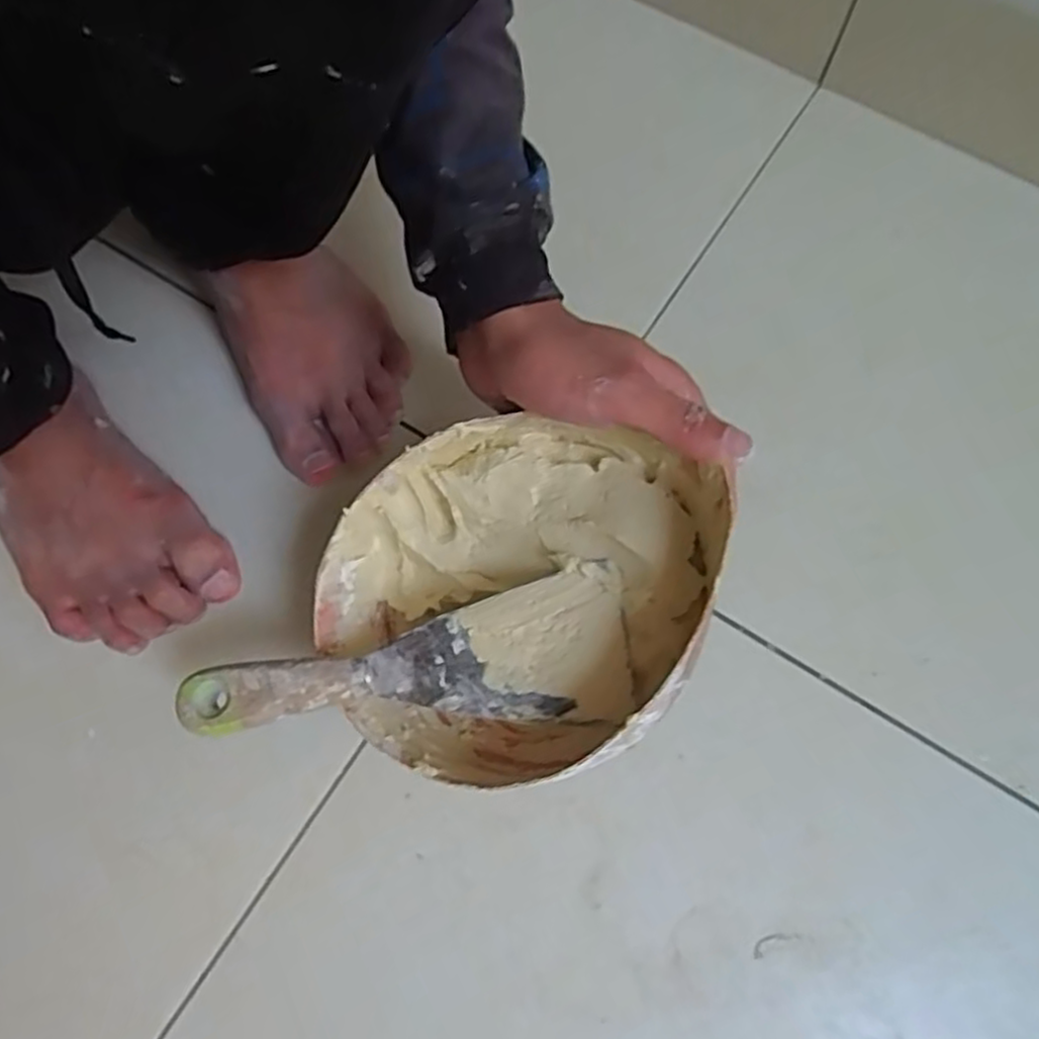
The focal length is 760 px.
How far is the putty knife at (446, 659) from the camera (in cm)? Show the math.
Opposite edges: (176, 691), (633, 679)
True size across the view ≈ 20.3 cm
Apparent size = sqrt((633 - 176)^2 + (691 - 679)^2) = 457 px
Distance = focal length * true size / apparent size = 760 * 20.3 / 457 = 33.8 cm
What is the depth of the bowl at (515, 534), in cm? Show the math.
Opposite edges: (312, 603), (715, 603)
True size across the view ≈ 19.2 cm
Apparent size = 715 - 312 = 403 px
Distance = focal length * true size / apparent size = 760 * 19.2 / 403 = 36.2 cm
